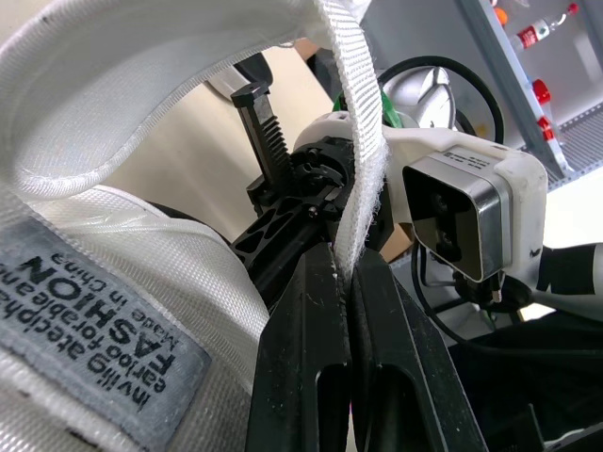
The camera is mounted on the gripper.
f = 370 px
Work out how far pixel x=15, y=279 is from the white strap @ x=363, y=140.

Approx. 7.0 centimetres.

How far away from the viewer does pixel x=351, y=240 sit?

Approx. 8.0 centimetres.

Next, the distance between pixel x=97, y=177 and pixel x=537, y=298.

Approx. 32.4 centimetres.

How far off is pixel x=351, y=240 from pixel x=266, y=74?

Approx. 27.5 centimetres.

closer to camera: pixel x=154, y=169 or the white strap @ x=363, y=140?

The white strap @ x=363, y=140.

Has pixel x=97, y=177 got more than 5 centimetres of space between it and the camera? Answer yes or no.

Yes.

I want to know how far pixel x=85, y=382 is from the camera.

Approx. 6.1 centimetres.

